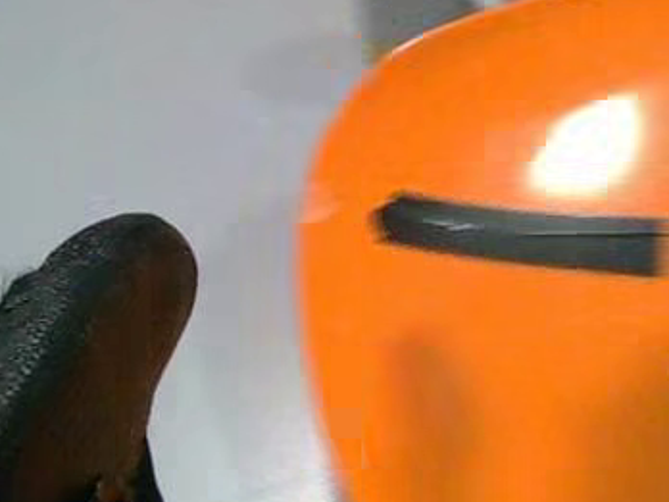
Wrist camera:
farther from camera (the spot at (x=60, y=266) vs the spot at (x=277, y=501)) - The spot at (x=277, y=501)
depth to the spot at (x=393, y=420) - 17.2 cm
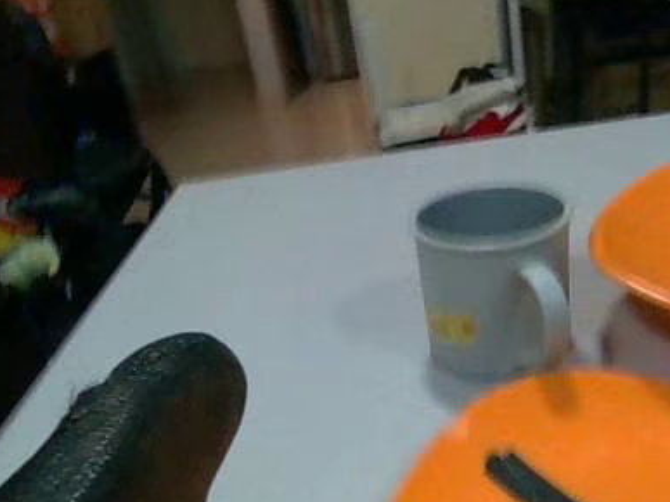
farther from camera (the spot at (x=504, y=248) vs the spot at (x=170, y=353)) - The spot at (x=504, y=248)
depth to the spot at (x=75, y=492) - 6.4 cm
